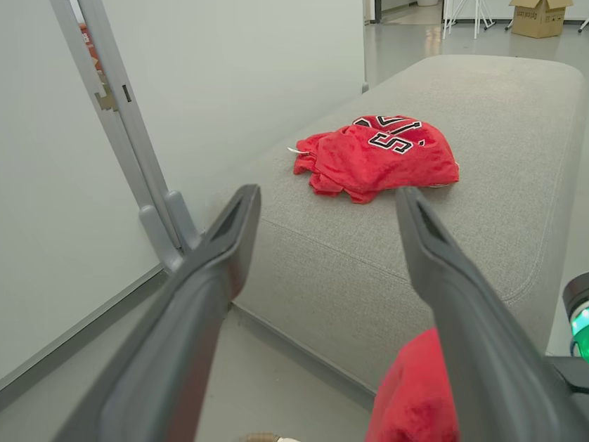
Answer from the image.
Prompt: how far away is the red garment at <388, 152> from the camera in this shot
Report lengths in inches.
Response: 19.0

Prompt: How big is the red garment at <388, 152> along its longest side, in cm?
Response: 19.8

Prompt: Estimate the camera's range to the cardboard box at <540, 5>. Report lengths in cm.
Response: 246.0

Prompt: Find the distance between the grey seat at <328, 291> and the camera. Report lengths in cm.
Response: 46.8

